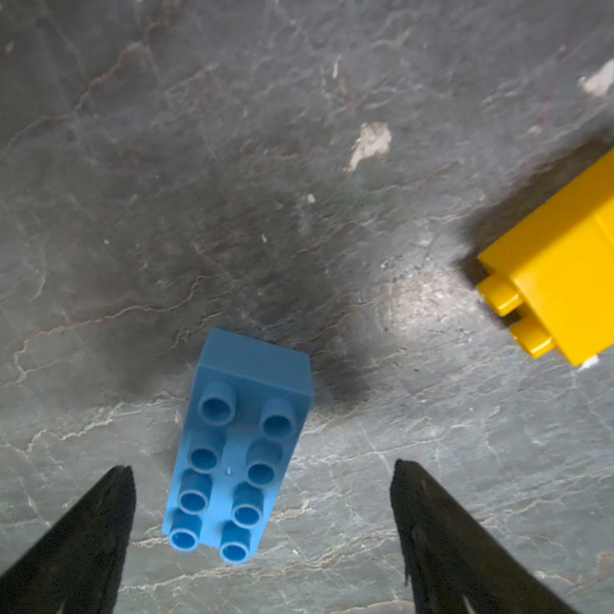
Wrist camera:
Q: Q: in the tool frame, how should the end effector translate to align with the blue oblong brick at pixel (238, 447), in cm?
A: 0.7 centimeters to the left; 1.0 centimeters up
